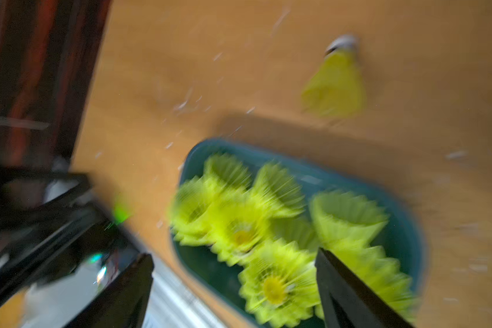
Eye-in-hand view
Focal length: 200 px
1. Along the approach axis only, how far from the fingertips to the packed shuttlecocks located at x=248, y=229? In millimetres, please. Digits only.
96
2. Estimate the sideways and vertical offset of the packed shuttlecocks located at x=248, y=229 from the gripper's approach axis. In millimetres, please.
right by 22, down by 80
